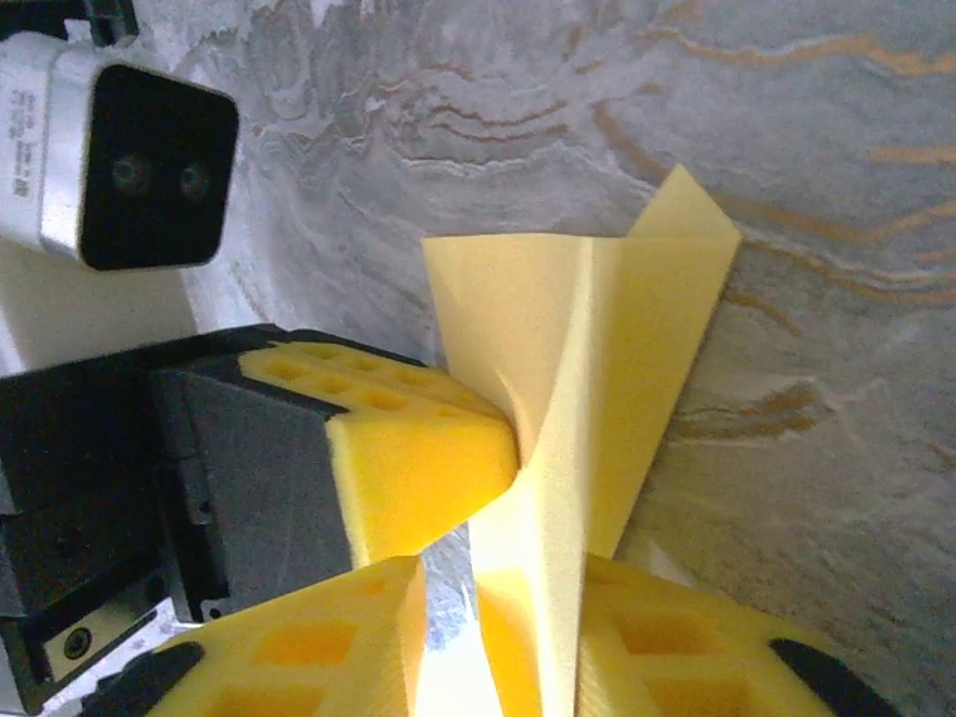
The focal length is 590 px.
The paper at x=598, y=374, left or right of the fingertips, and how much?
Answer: right: 19 millimetres
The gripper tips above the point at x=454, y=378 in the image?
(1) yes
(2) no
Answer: (2)
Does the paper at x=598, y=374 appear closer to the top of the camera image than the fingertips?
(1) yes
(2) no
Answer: (1)
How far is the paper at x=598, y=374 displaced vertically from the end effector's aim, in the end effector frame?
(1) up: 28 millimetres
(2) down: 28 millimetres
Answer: (1)
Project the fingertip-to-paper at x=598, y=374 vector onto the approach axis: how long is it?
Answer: 18 millimetres
